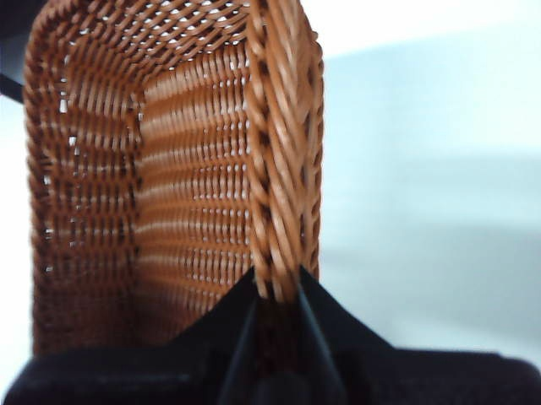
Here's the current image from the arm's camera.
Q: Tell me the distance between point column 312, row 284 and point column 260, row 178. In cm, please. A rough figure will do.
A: 3
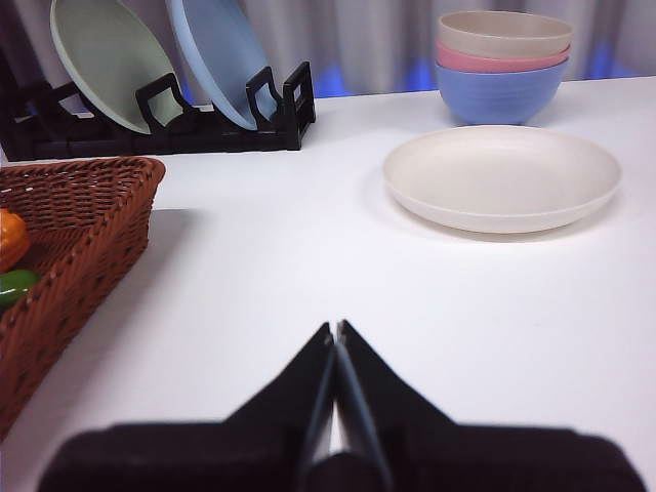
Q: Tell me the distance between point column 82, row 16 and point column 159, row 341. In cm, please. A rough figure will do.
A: 49
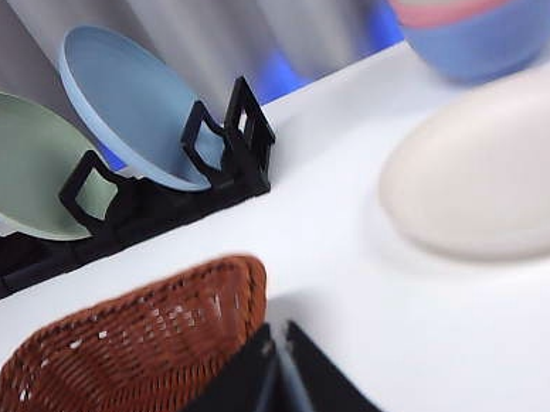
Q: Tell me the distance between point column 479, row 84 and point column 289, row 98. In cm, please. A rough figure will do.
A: 27
